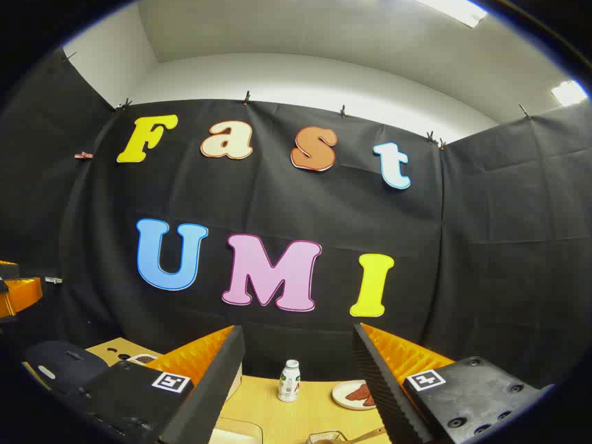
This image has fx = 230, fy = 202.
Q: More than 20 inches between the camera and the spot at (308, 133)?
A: yep
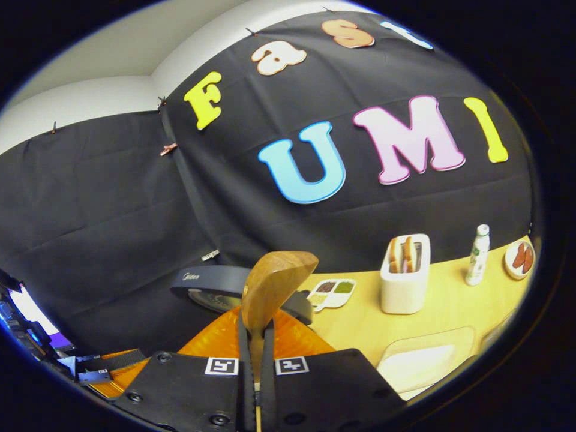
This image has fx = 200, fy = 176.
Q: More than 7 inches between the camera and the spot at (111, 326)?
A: yep
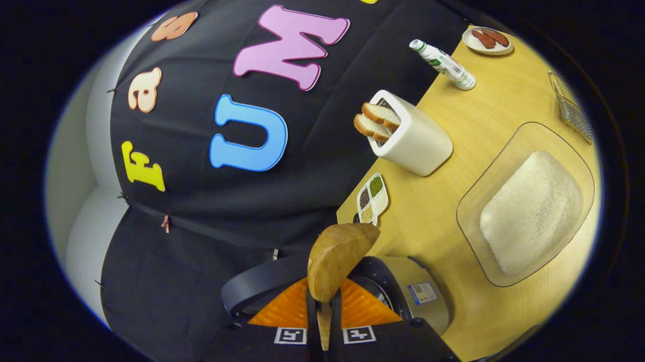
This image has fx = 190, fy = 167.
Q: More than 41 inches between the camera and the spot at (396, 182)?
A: nope
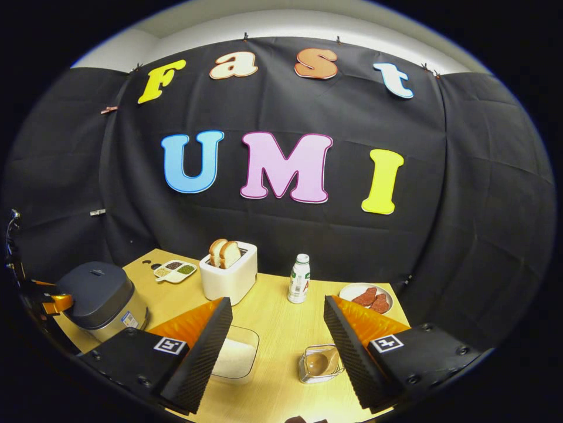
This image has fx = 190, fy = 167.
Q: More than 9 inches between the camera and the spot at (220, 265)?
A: yep
